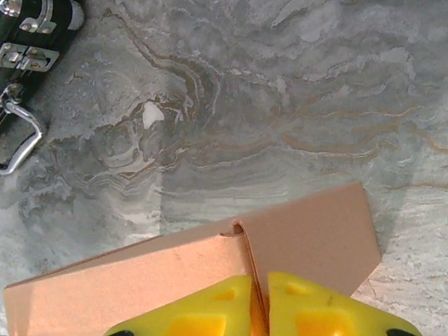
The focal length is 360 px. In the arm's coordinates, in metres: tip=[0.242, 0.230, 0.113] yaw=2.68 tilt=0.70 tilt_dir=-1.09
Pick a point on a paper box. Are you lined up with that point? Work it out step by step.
Paper box: at (316, 238)
Where the gripper would land if lowered straight down: (324, 251)
Offset right in the picture: about -0.005 m
Offset up in the picture: about 0.003 m
Picture right, in the arm's axes = (cos(yaw), sin(yaw)) = (cos(2.68), sin(2.68)) = (-0.895, 0.445)
Picture up, in the arm's axes = (-sin(yaw), cos(yaw)) = (-0.445, -0.895)
Move = offset right * picture right + offset up * picture up = -0.005 * (-0.895, 0.445) + 0.003 * (-0.445, -0.895) = (0.003, -0.005) m
Goal = tip + move = (0.242, 0.230) + (0.003, -0.005) = (0.245, 0.225) m
Length of the move = sqrt(0.003^2 + (-0.005)^2) = 0.006 m
Lined up (within 0.02 m)? 0.006 < 0.02, so yes
